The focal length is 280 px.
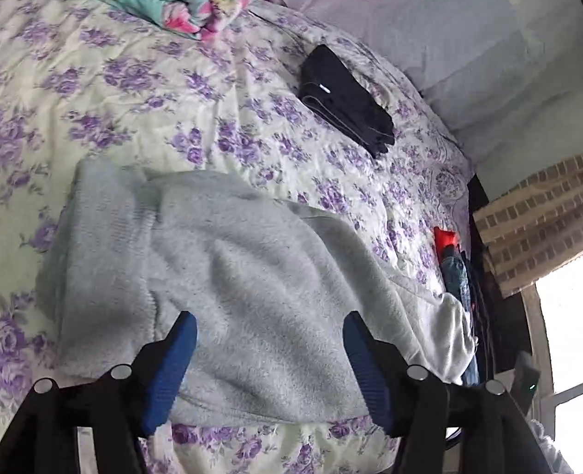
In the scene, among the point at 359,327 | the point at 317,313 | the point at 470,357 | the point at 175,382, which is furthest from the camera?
the point at 470,357

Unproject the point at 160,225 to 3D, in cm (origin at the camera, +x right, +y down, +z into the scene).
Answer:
(-7.1, -0.6, 14.3)

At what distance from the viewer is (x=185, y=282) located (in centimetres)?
15.7

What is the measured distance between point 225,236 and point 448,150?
36.69 inches

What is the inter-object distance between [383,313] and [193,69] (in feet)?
1.248

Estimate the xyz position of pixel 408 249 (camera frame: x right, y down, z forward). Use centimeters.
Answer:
(23.5, 2.3, 53.3)

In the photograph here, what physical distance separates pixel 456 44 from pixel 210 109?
80.8 cm

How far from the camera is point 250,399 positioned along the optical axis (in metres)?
0.177

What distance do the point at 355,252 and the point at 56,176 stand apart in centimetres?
29.4

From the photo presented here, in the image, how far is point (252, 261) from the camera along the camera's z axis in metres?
0.205

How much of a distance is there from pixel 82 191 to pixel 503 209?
1059mm

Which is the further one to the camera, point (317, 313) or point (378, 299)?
point (378, 299)

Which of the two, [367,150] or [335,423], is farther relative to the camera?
[367,150]

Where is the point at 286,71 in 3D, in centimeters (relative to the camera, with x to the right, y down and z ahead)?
(-0.4, -35.0, 52.6)

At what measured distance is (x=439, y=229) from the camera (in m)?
0.706

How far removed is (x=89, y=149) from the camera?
0.179 metres

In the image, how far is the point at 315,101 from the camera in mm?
505

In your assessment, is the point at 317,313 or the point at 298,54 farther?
the point at 298,54

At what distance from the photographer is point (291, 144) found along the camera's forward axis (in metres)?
0.396

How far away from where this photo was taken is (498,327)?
805 mm

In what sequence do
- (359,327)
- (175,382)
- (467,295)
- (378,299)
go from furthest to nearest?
(467,295)
(378,299)
(359,327)
(175,382)

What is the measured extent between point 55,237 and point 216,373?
5.63 inches

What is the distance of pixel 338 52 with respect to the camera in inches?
24.50
